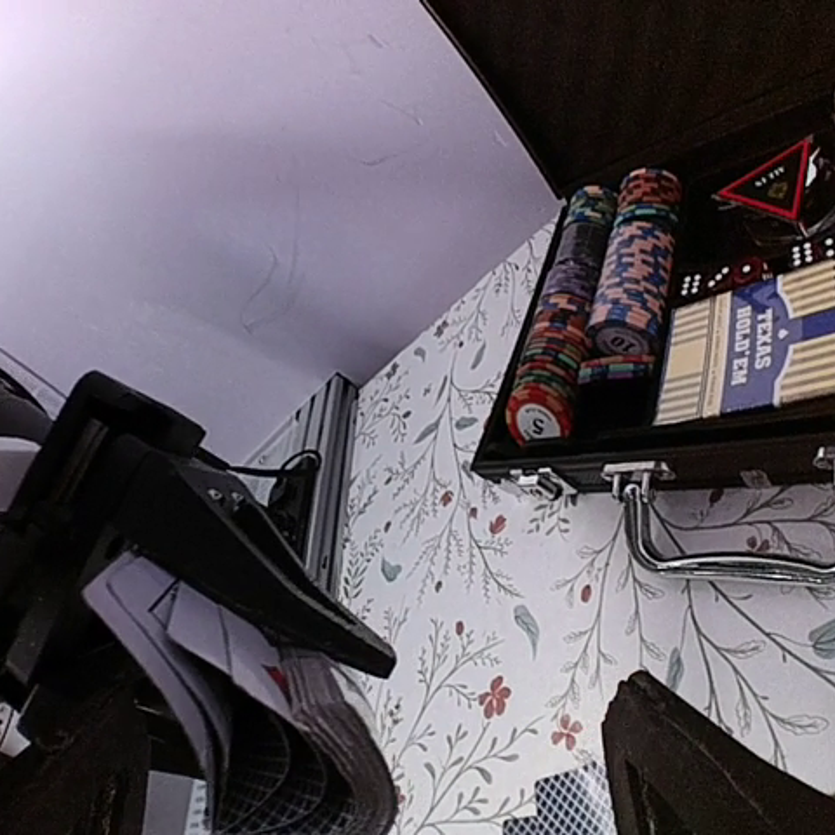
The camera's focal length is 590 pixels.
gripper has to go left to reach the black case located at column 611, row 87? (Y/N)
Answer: N
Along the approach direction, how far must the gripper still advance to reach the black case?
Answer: 12 inches
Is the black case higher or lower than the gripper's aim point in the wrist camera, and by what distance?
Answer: Up: 5 inches
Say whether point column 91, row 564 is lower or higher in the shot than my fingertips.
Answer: Higher
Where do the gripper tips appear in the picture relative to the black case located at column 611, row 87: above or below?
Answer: Below
